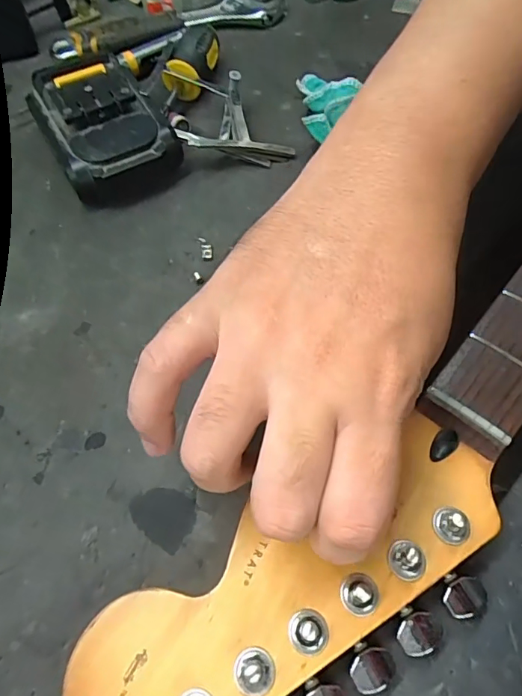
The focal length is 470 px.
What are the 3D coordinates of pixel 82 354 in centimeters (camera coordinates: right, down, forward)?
(-9.9, 0.4, 25.8)

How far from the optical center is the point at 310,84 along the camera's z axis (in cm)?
35.3

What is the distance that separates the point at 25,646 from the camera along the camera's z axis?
0.19 metres

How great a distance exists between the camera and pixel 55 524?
21.6 cm

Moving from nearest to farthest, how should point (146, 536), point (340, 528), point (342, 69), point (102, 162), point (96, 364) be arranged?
point (340, 528), point (146, 536), point (96, 364), point (102, 162), point (342, 69)

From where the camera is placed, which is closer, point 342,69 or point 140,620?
point 140,620

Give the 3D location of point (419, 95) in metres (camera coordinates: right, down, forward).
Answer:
(0.061, -0.098, 0.180)

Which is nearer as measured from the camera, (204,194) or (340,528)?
(340,528)

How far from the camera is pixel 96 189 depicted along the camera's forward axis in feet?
0.97

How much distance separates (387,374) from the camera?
0.493 feet

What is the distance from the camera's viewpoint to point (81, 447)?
0.764 ft

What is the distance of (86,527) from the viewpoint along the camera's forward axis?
0.705 feet

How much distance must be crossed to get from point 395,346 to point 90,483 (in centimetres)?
16.0

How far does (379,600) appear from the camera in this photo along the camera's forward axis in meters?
0.18

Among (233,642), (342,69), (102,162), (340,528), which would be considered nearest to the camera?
(340,528)

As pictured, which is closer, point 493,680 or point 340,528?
point 340,528

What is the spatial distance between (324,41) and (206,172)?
18.5cm

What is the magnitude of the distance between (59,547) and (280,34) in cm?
43.0

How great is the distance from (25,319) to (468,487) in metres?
0.25

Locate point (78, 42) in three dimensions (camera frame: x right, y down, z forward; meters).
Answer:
(-0.148, -0.247, 0.375)

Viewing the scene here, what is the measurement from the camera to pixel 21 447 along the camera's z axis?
0.23 m

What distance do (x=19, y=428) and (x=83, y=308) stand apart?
0.07 metres
